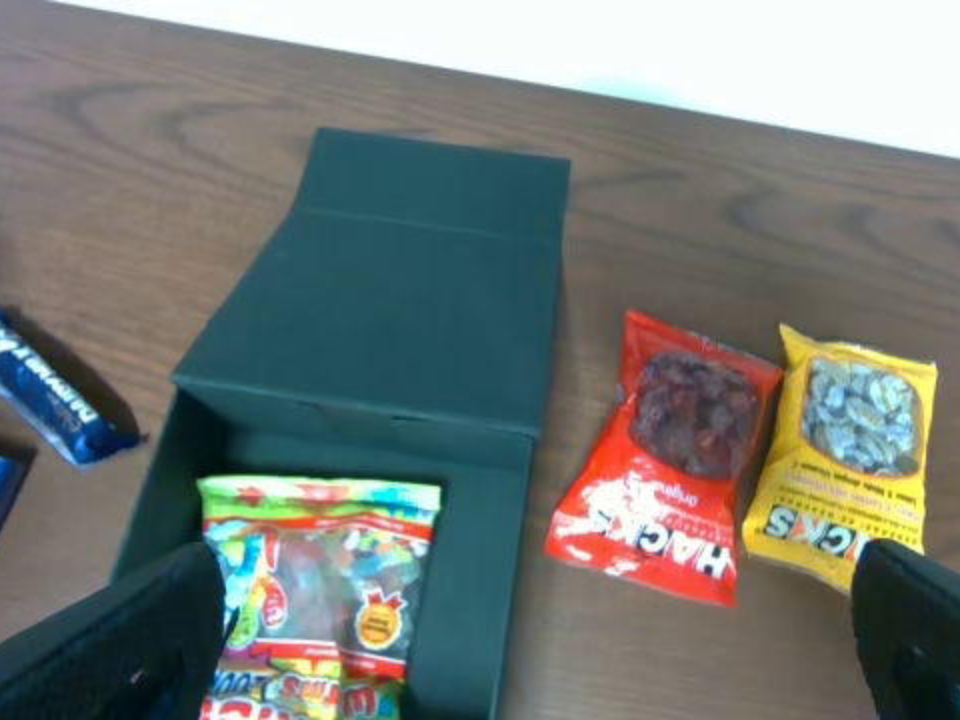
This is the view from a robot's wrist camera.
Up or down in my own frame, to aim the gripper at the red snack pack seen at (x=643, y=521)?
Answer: down
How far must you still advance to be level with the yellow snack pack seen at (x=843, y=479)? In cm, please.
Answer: 25.8
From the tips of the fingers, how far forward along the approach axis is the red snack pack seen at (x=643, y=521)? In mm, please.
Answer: 241
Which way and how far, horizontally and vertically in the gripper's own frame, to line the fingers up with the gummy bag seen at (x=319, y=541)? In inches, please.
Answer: 4.8 left, then 7.0 down
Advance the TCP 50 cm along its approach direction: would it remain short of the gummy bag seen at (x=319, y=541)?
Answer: no
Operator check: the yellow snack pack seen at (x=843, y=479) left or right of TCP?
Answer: right
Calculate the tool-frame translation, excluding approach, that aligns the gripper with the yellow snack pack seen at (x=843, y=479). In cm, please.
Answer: 19.1 right, then 16.1 down
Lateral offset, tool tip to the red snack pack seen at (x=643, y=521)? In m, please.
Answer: 0.067 right
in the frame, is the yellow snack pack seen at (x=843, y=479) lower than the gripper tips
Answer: no
